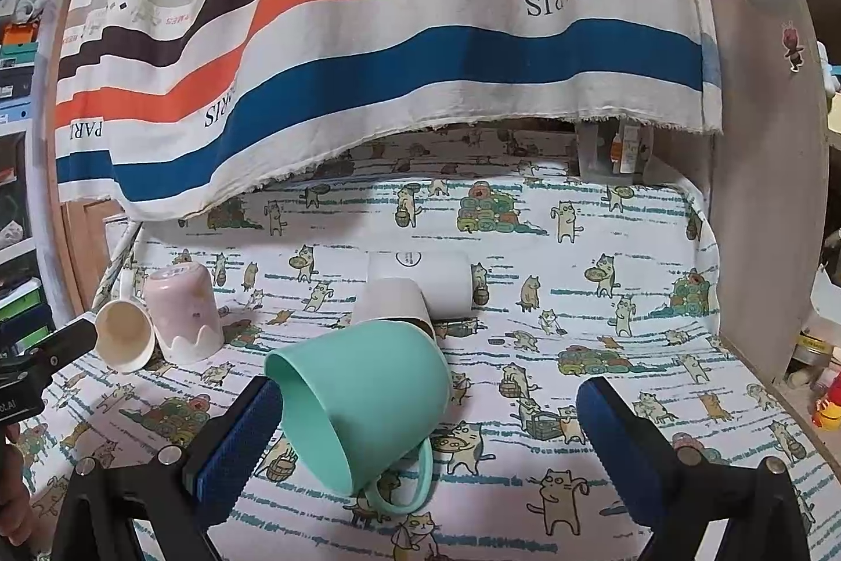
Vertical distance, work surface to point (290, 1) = 381 mm
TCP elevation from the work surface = 106 mm
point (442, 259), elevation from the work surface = 74 mm
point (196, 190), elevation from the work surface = 167 mm
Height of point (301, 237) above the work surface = 80 mm
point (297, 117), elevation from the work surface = 233 mm
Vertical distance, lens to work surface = 183 mm
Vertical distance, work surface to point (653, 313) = 0 mm
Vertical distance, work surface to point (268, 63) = 305 mm
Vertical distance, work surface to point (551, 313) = 0 mm
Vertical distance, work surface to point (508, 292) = 19 mm
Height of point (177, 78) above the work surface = 365 mm
